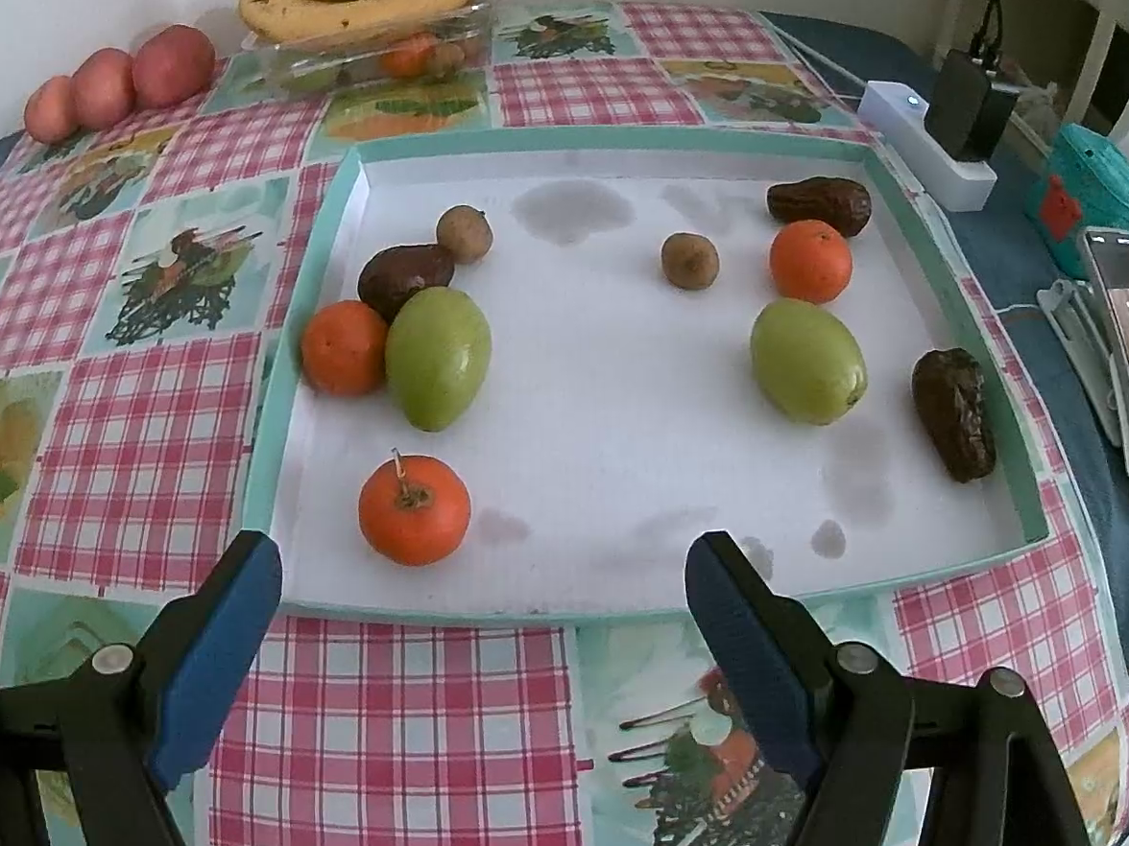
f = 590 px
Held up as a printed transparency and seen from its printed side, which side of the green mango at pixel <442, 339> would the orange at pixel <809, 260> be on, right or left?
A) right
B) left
A)
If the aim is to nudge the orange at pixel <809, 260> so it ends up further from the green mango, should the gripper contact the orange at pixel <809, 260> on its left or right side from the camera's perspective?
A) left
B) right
A)
